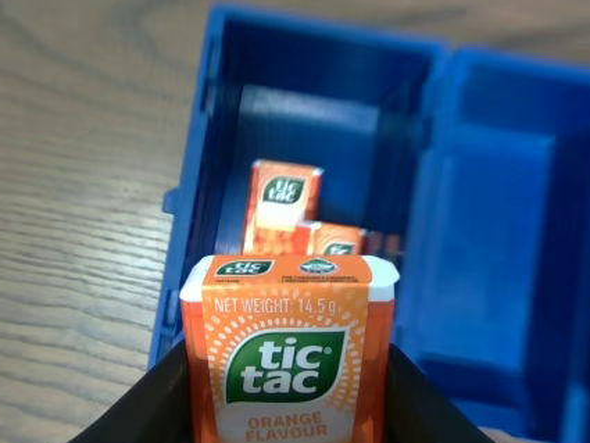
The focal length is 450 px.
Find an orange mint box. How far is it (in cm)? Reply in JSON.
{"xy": [290, 313], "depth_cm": 7.0}
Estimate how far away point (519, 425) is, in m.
0.221
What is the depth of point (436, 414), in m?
0.061
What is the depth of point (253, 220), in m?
0.229
